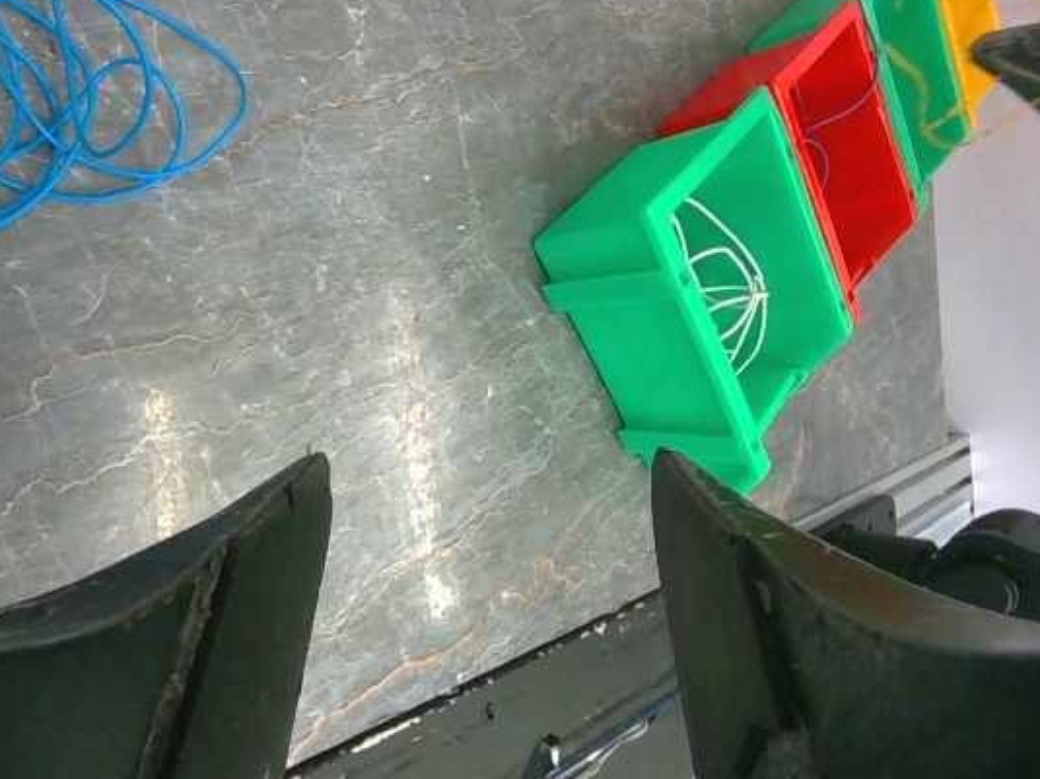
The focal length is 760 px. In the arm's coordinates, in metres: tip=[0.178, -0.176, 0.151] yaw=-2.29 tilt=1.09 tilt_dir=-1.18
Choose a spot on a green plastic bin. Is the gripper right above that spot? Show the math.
Green plastic bin: pixel (611, 253)
Where the gripper would land: (212, 451)
Offset right in the image ≈ 0.149 m
Offset up in the image ≈ 0.079 m
Image right, in the arm's axes = (cos(yaw), sin(yaw)) = (cos(-2.29), sin(-2.29)) = (-0.659, -0.752)
Image up, in the arm's axes = (-sin(yaw), cos(yaw)) = (0.752, -0.659)
Move = offset right · image right + offset up · image up = 0.149 · (-0.659, -0.752) + 0.079 · (0.752, -0.659) = (-0.039, -0.164) m
New position = tip + move = (0.178, -0.176) + (-0.039, -0.164) = (0.139, -0.340) m
Length of the move = √((-0.039)² + (-0.164)²) = 0.169 m
Lined up (within 0.02 m)? 0.169 ≥ 0.02, so no
